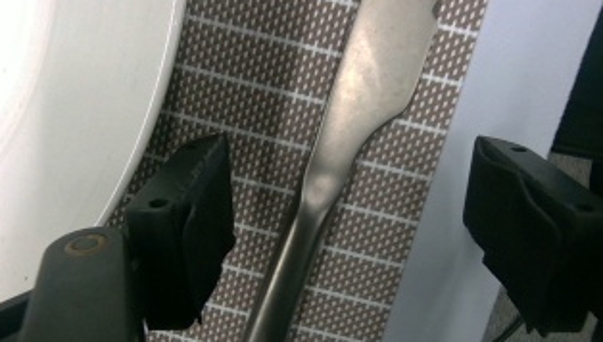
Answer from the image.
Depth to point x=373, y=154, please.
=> 11 cm.
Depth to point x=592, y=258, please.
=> 7 cm.
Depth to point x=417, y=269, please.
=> 12 cm.
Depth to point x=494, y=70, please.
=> 11 cm.
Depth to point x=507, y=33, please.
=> 11 cm.
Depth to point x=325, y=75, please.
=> 11 cm.
